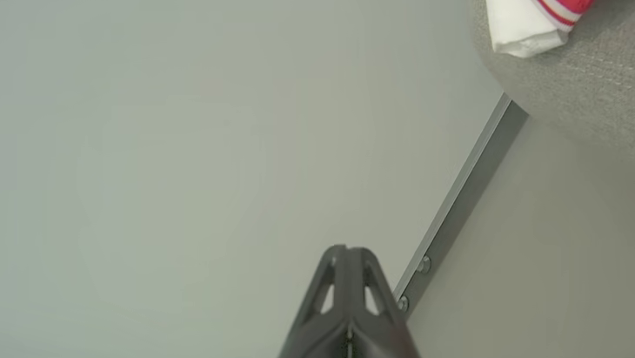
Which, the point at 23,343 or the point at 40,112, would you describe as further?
the point at 23,343

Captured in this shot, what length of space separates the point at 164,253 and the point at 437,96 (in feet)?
1.64

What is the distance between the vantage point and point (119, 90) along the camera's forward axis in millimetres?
589

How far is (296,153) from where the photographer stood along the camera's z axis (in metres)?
0.66

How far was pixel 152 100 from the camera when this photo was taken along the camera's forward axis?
60.1 cm

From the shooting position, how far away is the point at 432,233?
761 millimetres

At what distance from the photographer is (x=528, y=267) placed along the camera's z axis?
613mm

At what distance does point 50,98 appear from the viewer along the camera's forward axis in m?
0.58

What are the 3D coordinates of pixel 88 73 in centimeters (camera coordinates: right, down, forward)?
(-29.7, -13.6, 57.5)

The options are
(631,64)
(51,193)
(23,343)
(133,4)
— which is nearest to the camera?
(631,64)

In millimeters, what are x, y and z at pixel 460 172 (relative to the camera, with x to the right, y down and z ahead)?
(243, -10, 717)

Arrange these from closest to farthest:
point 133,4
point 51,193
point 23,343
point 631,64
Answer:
point 631,64, point 133,4, point 51,193, point 23,343

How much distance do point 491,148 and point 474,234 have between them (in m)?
0.15

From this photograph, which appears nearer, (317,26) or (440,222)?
(317,26)

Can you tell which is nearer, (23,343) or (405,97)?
(405,97)

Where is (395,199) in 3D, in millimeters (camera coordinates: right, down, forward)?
(133, 35, 719)

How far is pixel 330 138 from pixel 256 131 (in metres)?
0.11

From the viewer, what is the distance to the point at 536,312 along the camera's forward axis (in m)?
0.57

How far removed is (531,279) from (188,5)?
0.60 meters

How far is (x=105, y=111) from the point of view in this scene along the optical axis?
0.60 metres

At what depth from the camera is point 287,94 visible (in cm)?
62.4

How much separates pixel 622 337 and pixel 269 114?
531mm

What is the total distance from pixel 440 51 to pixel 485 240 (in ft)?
1.06
